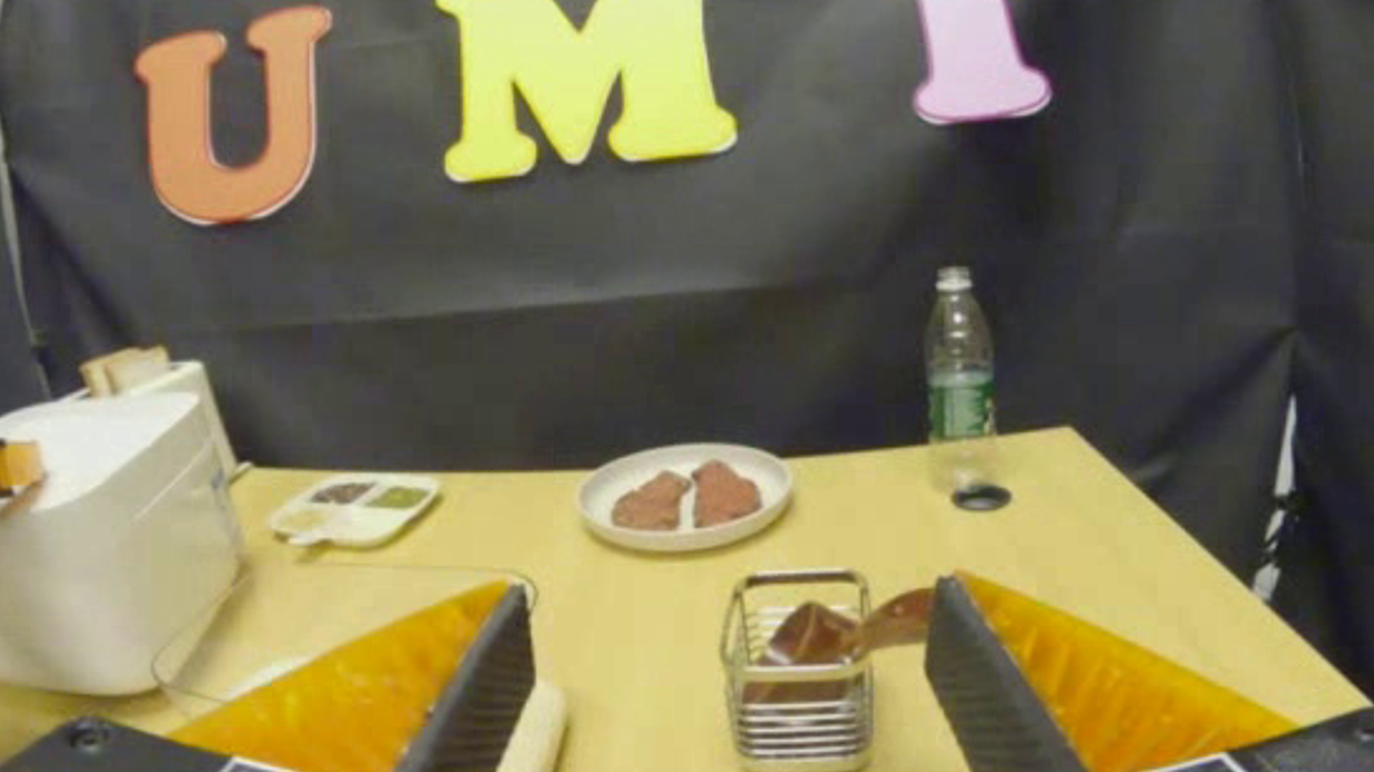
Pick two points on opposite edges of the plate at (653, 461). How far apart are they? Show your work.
Physical size ≈ 20.3 cm
Edges: (580, 497), (791, 497)
Apparent size = 791 − 580 = 211 px
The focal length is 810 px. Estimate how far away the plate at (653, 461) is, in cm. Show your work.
Distance from the camera = focal length × physical size / apparent size = 810 × 20.3 / 211 = 77.9 cm
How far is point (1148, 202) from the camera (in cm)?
89.7
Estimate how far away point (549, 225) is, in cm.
94.3
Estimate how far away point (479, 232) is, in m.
0.947
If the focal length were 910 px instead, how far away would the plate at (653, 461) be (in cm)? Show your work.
Distance from the camera = focal length × physical size / apparent size = 910 × 20.3 / 211 = 87.5 cm
